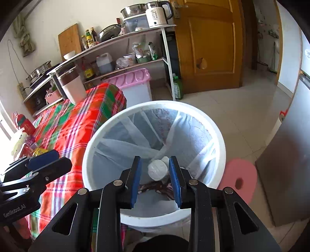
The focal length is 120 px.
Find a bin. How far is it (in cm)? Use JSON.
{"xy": [220, 139], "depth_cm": 15.8}
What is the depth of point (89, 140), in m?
0.231
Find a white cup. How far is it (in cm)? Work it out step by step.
Position in the image: (157, 170)
Edge pixels: (149, 176), (165, 163)
Size in the image = sqrt((165 - 149)**2 + (176 - 163)**2) = 21 px
Physical size ~ 4.6 cm
Distance = focal length * physical size / size in the image = 120 * 4.6 / 21 = 26.3 cm
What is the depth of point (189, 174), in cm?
8.9
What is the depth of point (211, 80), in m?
1.070
